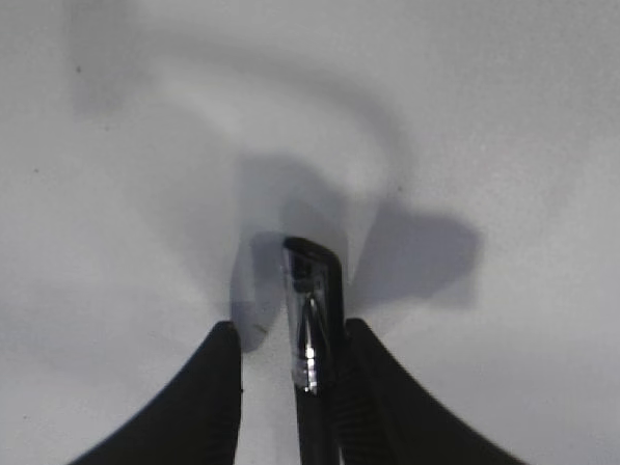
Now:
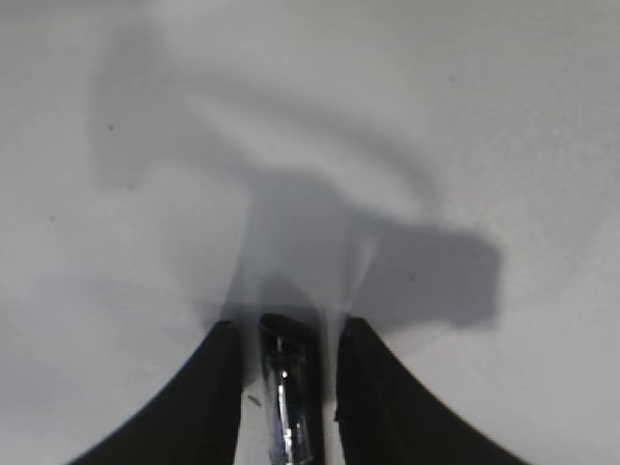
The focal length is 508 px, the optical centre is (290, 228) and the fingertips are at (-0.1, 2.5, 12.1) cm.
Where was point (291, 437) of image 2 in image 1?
[313, 357]
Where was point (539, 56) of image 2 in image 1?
out of view
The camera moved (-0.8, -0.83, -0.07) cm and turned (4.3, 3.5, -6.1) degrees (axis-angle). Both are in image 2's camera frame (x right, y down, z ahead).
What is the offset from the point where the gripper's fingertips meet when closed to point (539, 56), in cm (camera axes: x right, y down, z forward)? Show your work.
Match in image 1: out of view, so can't triangulate
Depth by eye ~ 10.4 cm
Right of the camera = (x - centre x) * depth / focal length = (539 - 290) * 10.4 / 508 = 5.1 cm
Down from the camera = (y - centre y) * depth / focal length = (56 - 228) * 10.4 / 508 = -3.5 cm
From the fingertips = (right, down, depth) - fingertips = (5.1, -3.5, 10.4) - (-0.1, 2.5, 12.1) = (5.2, -6.0, -1.7) cm
Would the fingertips close on that exact spot? no
